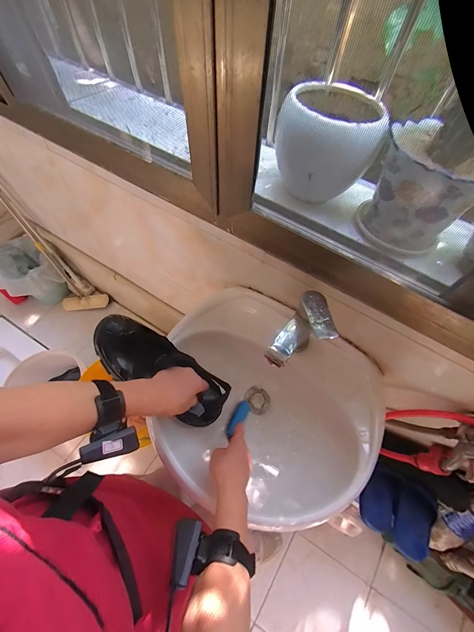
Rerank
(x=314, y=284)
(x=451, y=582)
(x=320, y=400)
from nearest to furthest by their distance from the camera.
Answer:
(x=314, y=284) → (x=320, y=400) → (x=451, y=582)

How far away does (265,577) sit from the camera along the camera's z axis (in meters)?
0.994

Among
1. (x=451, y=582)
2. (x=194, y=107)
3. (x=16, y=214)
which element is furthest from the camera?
(x=16, y=214)

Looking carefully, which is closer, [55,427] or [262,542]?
[55,427]

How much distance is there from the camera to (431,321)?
435 mm

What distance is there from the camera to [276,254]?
0.526 metres

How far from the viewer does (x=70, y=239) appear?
1.170 meters

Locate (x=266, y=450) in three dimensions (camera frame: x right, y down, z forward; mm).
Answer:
(61, 282, 605)

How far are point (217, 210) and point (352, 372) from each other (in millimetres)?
415

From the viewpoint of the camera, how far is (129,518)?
0.473 metres

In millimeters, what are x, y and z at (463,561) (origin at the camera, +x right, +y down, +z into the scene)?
(651, 705, 828)

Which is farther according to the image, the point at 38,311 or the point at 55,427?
the point at 38,311

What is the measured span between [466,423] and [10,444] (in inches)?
28.22

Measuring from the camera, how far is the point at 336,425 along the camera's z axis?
0.576m

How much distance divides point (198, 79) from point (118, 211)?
48.1cm

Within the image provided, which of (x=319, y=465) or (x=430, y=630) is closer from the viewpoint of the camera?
(x=319, y=465)

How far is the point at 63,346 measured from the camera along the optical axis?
1379mm

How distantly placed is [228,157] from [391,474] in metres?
0.850

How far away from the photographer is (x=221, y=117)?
1.237 ft

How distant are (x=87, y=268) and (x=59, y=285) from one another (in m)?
0.143

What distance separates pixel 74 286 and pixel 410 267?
143.6 cm

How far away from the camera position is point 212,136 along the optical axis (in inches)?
16.14

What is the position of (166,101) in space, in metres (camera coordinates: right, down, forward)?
(-0.173, -0.527, 0.712)
